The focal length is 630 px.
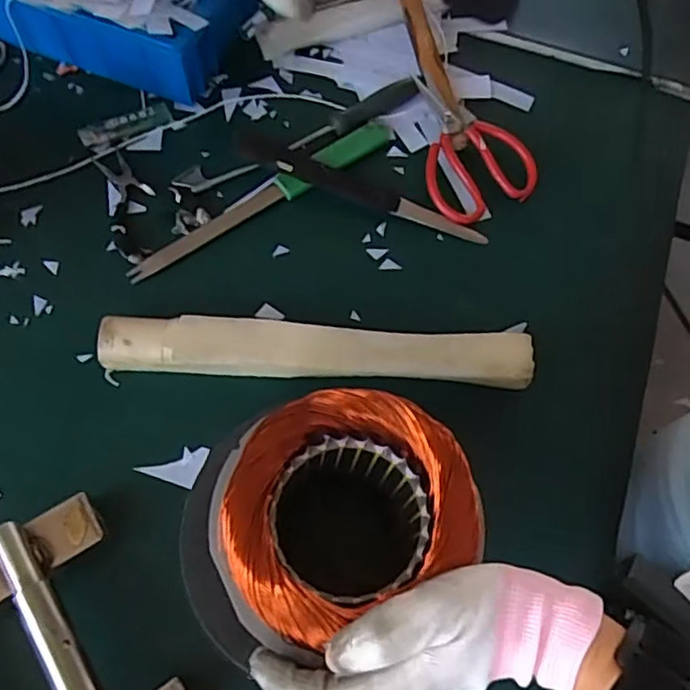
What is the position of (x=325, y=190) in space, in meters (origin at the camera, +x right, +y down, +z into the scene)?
(-0.018, -0.139, 0.570)

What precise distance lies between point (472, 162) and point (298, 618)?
0.434 m

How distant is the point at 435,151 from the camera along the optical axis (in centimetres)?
58.7

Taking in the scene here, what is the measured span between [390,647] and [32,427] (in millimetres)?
331

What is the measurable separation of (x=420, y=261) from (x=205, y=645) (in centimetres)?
34.7

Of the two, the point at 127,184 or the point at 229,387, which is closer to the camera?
the point at 229,387

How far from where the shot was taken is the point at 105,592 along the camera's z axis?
0.437 m

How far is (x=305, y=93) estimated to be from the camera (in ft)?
2.050

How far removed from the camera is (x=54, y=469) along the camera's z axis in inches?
18.32

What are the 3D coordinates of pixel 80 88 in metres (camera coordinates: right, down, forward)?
(-0.252, -0.244, 0.603)

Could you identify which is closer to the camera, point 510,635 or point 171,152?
point 510,635

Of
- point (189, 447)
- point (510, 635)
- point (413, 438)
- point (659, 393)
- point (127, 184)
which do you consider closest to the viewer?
point (510, 635)

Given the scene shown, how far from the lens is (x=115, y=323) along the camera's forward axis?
0.489 metres

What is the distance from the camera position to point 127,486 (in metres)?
0.464

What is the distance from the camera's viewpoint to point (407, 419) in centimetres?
36.0

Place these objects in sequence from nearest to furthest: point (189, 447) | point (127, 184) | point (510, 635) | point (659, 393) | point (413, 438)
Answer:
1. point (510, 635)
2. point (413, 438)
3. point (189, 447)
4. point (127, 184)
5. point (659, 393)

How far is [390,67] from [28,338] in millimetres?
427

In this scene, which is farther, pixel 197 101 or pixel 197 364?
pixel 197 101

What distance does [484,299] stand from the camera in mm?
570

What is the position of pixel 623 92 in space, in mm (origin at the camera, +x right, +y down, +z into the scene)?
(282, -255, 640)

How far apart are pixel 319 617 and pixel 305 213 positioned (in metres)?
0.360

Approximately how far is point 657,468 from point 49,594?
1.567ft

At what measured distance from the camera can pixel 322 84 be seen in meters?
0.620
